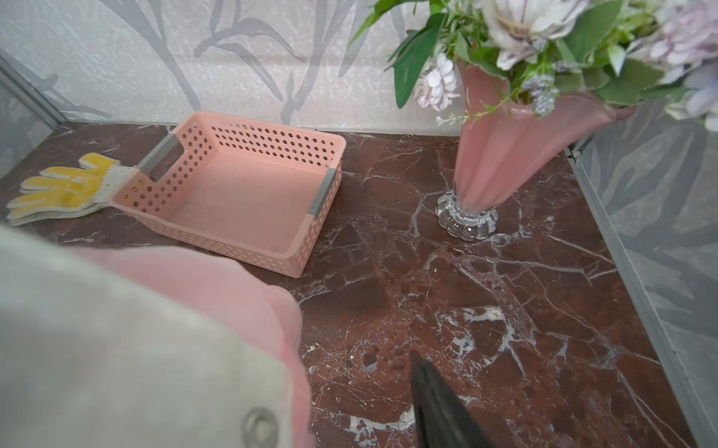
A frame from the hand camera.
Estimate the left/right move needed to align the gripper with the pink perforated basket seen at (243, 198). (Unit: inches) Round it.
Should be 8 inches left.
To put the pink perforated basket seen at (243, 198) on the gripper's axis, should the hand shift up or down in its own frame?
Move the gripper down.
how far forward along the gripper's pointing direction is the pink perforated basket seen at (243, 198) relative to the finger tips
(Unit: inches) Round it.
Approx. 14 inches.
